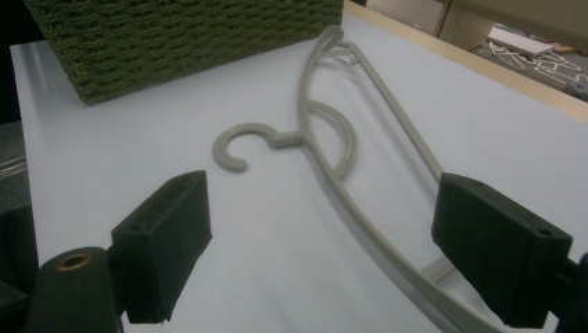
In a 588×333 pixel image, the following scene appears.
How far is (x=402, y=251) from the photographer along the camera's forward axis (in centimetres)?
21.7

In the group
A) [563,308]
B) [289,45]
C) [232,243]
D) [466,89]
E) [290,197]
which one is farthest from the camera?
[289,45]

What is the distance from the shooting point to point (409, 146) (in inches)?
11.64

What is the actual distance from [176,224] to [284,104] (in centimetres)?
27.7

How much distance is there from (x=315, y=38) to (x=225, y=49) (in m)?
0.151

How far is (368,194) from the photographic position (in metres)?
0.252

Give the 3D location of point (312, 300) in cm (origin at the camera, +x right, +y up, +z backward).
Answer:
(1.2, -8.6, -19.2)

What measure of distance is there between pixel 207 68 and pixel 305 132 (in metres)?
0.181

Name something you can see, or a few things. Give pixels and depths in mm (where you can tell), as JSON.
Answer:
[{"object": "hanger", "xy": [333, 158]}, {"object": "basket", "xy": [172, 33], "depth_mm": 337}]

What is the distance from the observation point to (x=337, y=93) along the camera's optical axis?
35.6 centimetres

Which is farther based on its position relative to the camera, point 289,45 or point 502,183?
point 289,45

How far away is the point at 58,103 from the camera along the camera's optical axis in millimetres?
334

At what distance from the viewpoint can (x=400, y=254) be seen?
0.202 m

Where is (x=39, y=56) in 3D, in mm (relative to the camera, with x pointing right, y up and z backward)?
(-345, 150, -406)

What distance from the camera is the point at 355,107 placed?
338 mm

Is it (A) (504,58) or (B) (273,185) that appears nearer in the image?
(B) (273,185)

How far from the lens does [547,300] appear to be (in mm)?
66

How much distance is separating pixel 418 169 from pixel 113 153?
0.929ft
